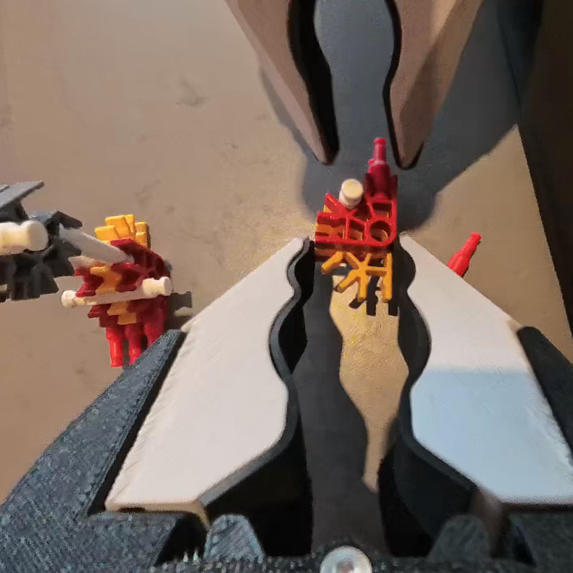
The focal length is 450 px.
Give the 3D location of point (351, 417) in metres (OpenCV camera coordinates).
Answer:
(0.023, 0.042, 0.143)

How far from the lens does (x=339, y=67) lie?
0.168 m

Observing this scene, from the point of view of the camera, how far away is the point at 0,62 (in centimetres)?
19.9

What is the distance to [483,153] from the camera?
149mm

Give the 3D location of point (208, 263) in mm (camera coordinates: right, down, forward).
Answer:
(-24, -8, 164)

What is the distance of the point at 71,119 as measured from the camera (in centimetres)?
18.7

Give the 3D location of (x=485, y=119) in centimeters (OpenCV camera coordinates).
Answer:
(7.4, -6.1, 15.1)

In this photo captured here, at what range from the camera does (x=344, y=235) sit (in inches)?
5.16

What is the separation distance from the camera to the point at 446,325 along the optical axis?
9.1 cm

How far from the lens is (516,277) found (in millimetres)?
139

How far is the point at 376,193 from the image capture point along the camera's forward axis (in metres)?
0.134

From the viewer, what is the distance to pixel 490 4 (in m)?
0.158
